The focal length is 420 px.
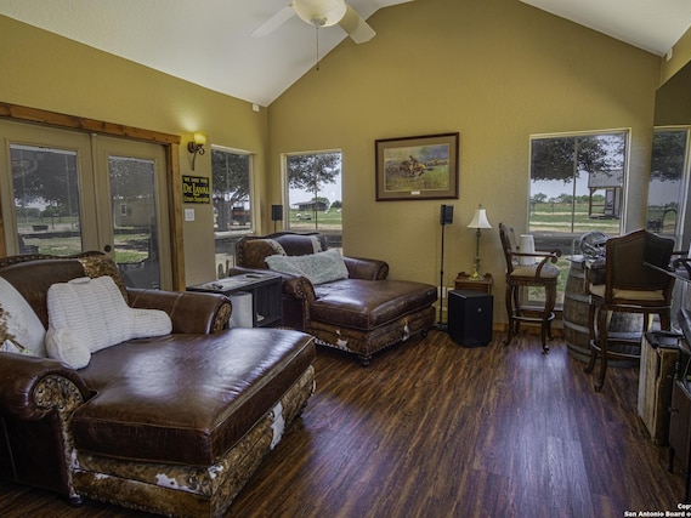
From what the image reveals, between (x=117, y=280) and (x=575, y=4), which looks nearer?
(x=117, y=280)

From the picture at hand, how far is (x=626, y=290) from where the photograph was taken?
2.80 metres

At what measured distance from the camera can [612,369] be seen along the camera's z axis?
10.7ft

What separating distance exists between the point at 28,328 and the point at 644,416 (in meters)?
3.28

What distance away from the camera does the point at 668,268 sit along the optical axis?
97.5 inches

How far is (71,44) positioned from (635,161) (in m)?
4.70

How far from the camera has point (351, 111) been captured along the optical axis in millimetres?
4798

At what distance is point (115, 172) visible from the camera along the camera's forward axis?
3.60 m

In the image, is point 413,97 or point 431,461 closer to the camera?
point 431,461

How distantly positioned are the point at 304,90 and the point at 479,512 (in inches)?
182

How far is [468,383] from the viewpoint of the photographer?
3.00 m

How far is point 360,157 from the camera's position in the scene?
482 cm

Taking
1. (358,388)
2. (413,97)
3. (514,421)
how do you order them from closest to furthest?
(514,421), (358,388), (413,97)

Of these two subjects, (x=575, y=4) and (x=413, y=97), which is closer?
(x=575, y=4)

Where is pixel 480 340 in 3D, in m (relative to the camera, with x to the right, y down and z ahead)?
(1.21, 0.73, 3.79)

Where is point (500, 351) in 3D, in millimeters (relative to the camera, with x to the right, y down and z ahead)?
(1355, 805, 3682)

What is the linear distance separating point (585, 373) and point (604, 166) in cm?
194

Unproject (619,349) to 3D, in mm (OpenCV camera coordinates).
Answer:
(2154, 715, 3327)

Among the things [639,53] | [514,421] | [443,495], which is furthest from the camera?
[639,53]

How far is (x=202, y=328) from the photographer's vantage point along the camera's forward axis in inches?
98.4

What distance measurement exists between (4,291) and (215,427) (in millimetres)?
1342

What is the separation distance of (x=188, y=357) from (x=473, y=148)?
11.3 feet

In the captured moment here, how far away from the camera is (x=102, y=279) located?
2460 mm
